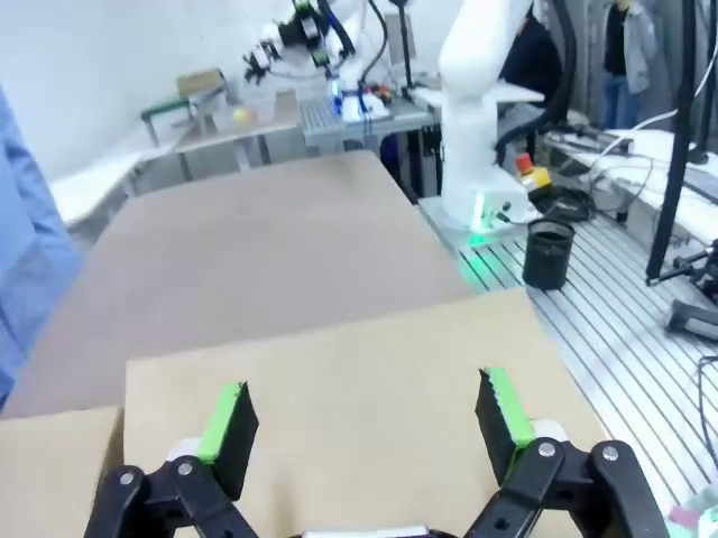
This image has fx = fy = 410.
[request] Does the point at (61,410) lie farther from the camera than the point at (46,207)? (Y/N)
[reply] N
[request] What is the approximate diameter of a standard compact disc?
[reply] A standard compact disc is approximately 12 centimetres in diameter.
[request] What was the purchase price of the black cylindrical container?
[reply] The photo cannot show its price.
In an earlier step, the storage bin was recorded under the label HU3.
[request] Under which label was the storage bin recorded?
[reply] It was recorded under HU3.
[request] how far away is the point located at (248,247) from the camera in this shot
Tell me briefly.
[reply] Maybe 22.5 in.
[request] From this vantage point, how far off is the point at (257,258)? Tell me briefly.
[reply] It's roughly 21.3 in from the lens.
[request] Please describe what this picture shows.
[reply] The picture shows a gripper with black and green fingers above a flat tan surface in a workspace, with white robotic equipment, cables and people in the background.
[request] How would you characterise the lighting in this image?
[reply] The lighting is bright, and some of the white areas appear washed out.
